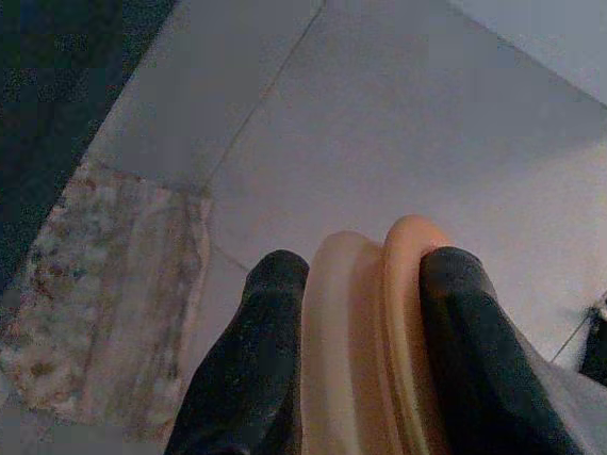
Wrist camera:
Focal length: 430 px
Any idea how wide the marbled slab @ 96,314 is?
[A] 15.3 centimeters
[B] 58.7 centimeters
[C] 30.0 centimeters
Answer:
[C] 30.0 centimeters
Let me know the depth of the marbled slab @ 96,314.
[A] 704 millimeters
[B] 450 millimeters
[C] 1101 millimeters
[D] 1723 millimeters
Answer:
[A] 704 millimeters
